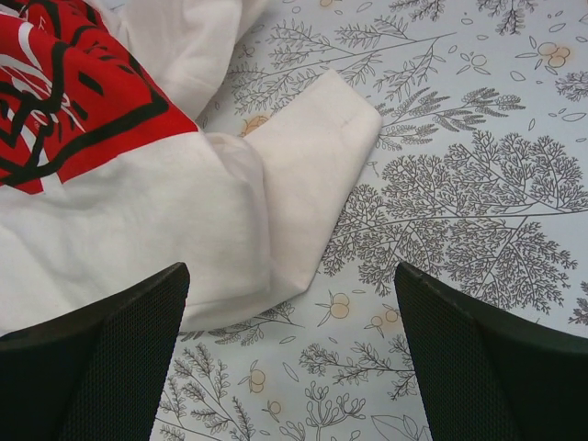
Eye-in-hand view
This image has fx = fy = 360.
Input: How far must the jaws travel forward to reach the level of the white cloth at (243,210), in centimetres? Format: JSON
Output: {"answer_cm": 3.5}
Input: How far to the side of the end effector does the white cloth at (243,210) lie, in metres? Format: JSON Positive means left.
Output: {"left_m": 0.023}
